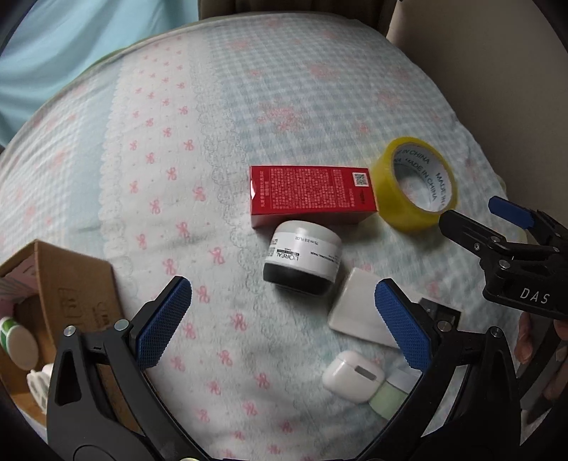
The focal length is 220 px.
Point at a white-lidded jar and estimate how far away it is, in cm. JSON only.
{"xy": [302, 261], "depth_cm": 15.2}
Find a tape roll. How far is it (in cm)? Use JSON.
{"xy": [415, 188], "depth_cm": 22.5}
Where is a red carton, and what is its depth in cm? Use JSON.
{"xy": [324, 195], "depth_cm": 17.0}
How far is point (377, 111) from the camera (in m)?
0.267
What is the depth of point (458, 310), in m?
0.175
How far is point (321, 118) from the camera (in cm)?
25.5
